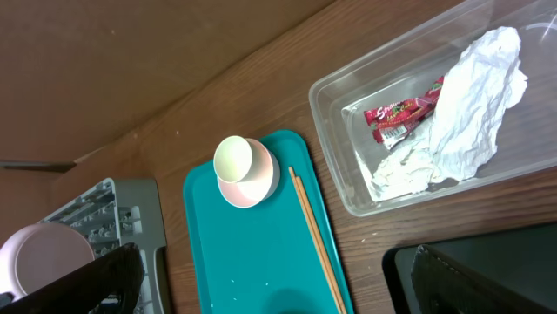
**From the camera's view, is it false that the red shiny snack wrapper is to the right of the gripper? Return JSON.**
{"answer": "no"}

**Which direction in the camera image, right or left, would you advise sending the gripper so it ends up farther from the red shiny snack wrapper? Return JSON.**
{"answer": "left"}

